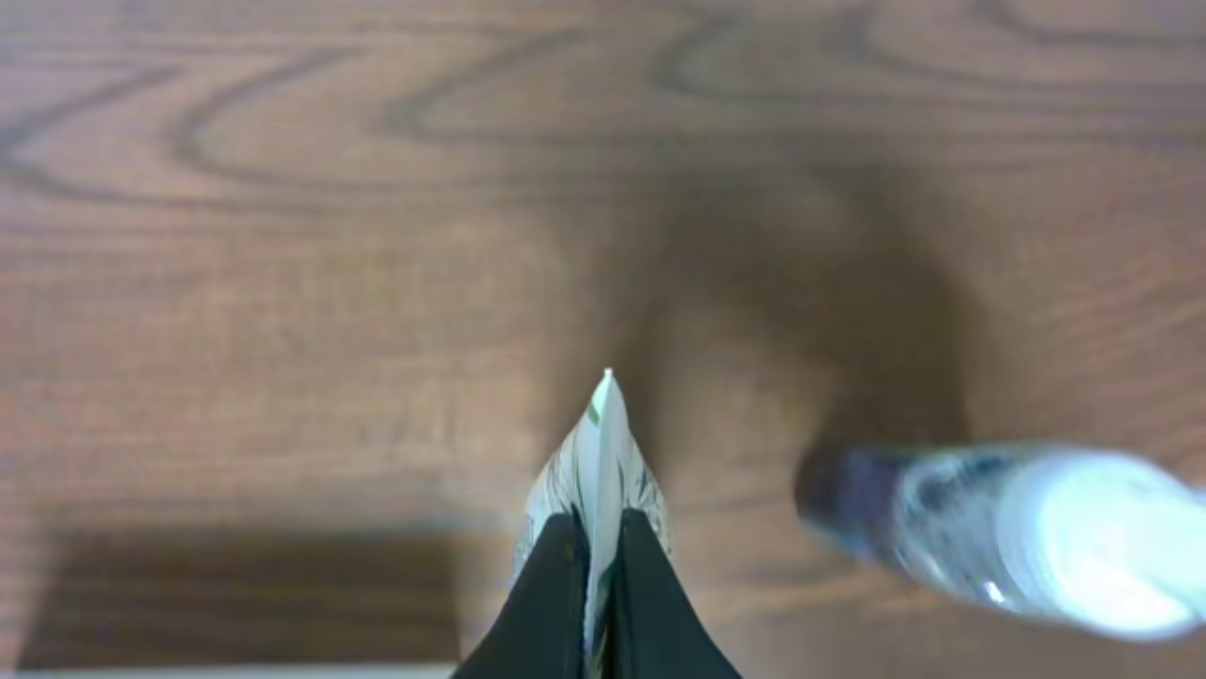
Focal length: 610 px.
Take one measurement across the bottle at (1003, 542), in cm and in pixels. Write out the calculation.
Actual size ≈ 4.6 cm
Edges: (989, 607), (1025, 443)
Size in pixels = sqrt((1025 - 989)^2 + (607 - 443)^2) = 168 px
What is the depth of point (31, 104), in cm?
29.7
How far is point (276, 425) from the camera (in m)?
0.27
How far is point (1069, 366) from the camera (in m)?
0.27
